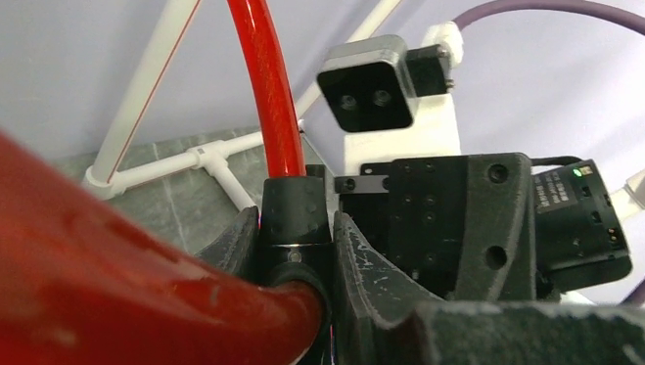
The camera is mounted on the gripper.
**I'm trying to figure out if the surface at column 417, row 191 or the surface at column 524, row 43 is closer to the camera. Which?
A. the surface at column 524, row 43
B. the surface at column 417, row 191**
B

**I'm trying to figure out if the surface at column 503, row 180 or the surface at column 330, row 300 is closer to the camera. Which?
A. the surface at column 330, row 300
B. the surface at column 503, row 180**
A

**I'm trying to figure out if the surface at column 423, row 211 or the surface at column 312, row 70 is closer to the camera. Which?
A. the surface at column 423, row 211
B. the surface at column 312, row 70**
A

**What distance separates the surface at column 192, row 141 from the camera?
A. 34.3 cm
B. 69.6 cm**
B

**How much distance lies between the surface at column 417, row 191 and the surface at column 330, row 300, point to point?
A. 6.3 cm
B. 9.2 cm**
B

